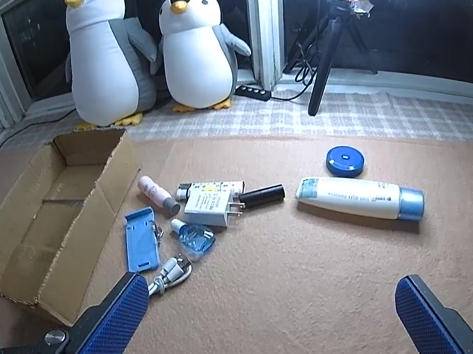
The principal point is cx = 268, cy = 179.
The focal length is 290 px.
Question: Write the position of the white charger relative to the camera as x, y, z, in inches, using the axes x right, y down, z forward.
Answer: -2.5, 0.8, 11.9

